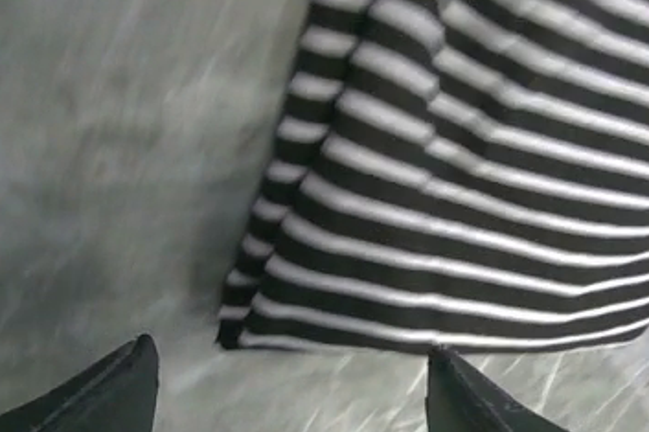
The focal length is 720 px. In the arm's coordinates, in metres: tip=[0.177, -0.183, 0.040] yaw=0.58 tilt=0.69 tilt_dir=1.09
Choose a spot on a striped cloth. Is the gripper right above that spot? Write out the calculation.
Striped cloth: at (569, 32)
Where the gripper would land: (216, 288)
Gap right in the picture ≈ 0.088 m
Gap up in the picture ≈ 0.052 m
Picture right, in the arm's axes = (cos(yaw), sin(yaw)) = (cos(0.58), sin(0.58)) = (0.836, 0.548)
Picture up, in the arm's axes = (-sin(yaw), cos(yaw)) = (-0.548, 0.836)
Move = gap right × picture right + gap up × picture up = 0.088 × (0.836, 0.548) + 0.052 × (-0.548, 0.836) = (0.045, 0.092) m
Goal = tip + move = (0.177, -0.183) + (0.045, 0.092) = (0.222, -0.091) m
Distance to move = √(0.045² + 0.092²) = 0.102 m
Lined up (within 0.02 m)? 0.102 ≥ 0.02, so no
